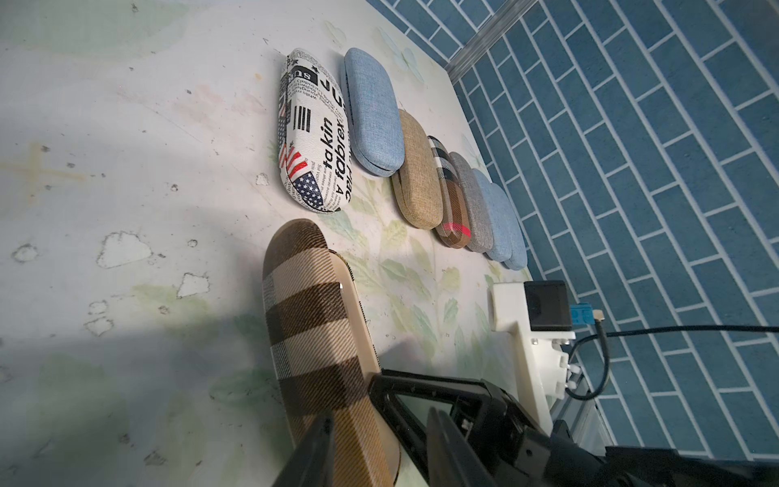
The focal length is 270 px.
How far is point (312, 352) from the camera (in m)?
0.122
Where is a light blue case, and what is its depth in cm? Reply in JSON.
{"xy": [366, 85], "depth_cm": 29.7}
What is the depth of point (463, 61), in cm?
69.2
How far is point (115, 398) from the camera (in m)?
0.122
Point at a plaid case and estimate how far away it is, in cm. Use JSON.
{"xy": [452, 230], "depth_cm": 33.7}
